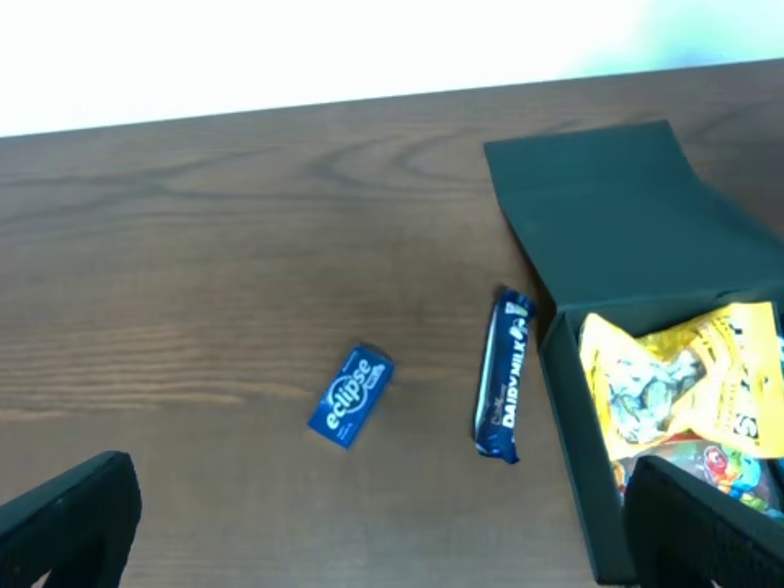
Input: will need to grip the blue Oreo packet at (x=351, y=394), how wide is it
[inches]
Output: 1.5 inches
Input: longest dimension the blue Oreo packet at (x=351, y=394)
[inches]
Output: 3.1 inches
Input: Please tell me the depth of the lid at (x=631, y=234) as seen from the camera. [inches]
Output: 18.4 inches
